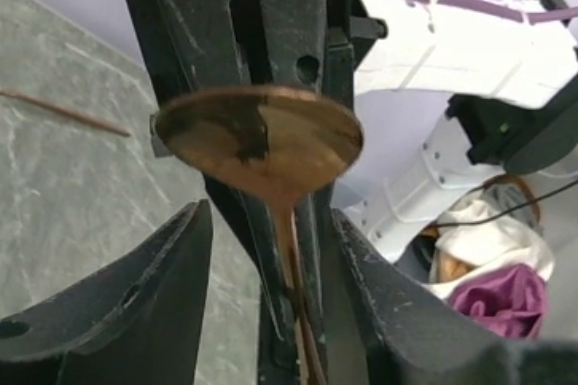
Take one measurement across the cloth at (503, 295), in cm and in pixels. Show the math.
Actual size ≈ 12.4 cm
Edge pixels: (475, 279), (543, 317)
Apparent size = √((543 − 475)² + (317 − 279)²) = 78 px
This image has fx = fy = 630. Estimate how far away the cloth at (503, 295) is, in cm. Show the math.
Depth = focal length × actual size / apparent size = 630 × 12.4 / 78 = 100.2 cm
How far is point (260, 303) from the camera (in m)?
0.715
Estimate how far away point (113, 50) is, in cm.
79.5
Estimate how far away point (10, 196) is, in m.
0.575
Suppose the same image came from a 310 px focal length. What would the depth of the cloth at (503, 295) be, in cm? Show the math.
Depth = focal length × actual size / apparent size = 310 × 12.4 / 78 = 49.3 cm
